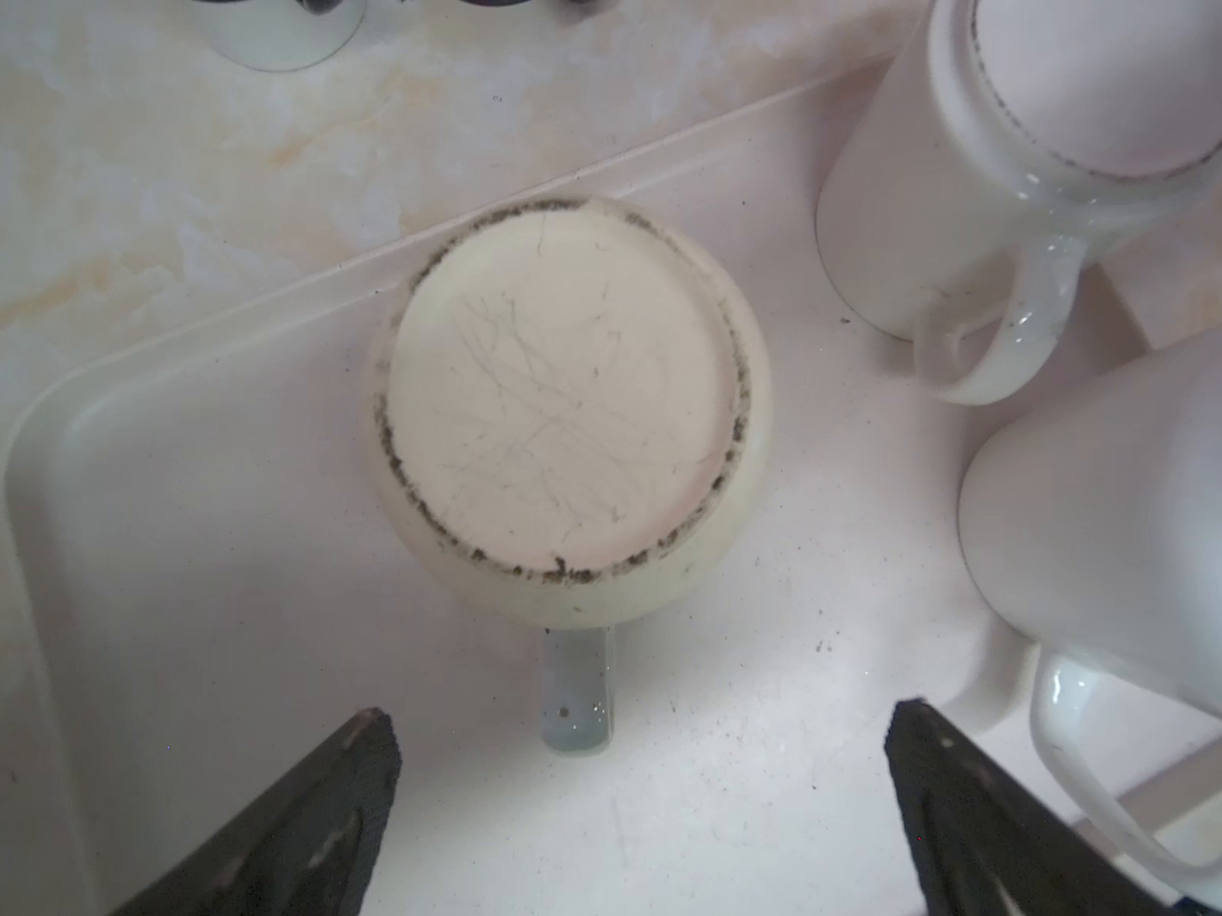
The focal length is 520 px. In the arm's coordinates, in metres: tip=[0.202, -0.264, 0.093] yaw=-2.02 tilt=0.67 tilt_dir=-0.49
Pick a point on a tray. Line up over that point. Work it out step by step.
Tray: at (126, 484)
Where the gripper would land: (625, 658)
Offset right in the picture ≈ -0.171 m
Offset up in the picture ≈ 0.055 m
Picture right, in the arm's axes = (cos(yaw), sin(yaw)) = (cos(-2.02), sin(-2.02)) = (-0.434, -0.901)
Picture up, in the arm's axes = (-sin(yaw), cos(yaw)) = (0.901, -0.434)
Move = offset right × picture right + offset up × picture up = -0.171 × (-0.434, -0.901) + 0.055 × (0.901, -0.434) = (0.124, 0.130) m
New position = tip + move = (0.202, -0.264) + (0.124, 0.130) = (0.326, -0.134) m
Distance to move = √(0.124² + 0.130²) = 0.180 m
Lined up to begin with (within 0.02 m)? 0.180 ≥ 0.02, so no
